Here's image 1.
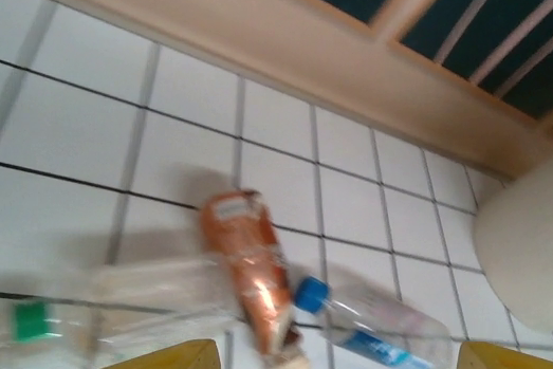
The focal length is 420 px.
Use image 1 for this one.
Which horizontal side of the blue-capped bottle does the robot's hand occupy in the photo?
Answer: Left.
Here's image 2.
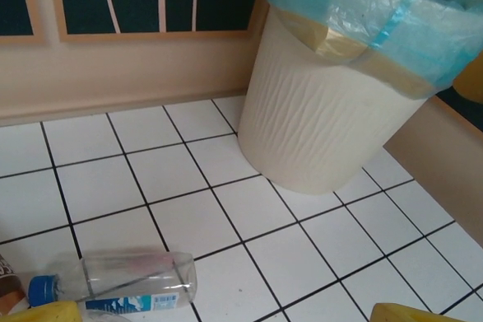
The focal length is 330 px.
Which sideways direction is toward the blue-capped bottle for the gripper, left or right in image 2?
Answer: Left.
